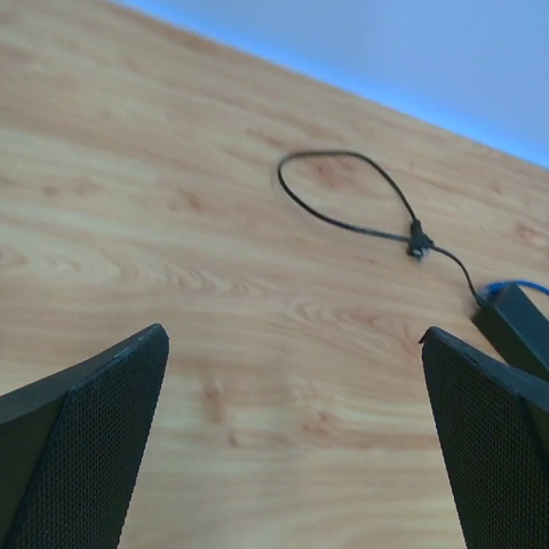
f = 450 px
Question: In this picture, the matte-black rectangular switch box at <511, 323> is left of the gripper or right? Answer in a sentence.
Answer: To line up with the matte-black rectangular switch box at <511, 323>, the gripper must shift right.

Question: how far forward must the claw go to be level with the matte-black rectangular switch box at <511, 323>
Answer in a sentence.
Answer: For the fingertips to be even with the matte-black rectangular switch box at <511, 323>, the arm must advance 180 millimetres.

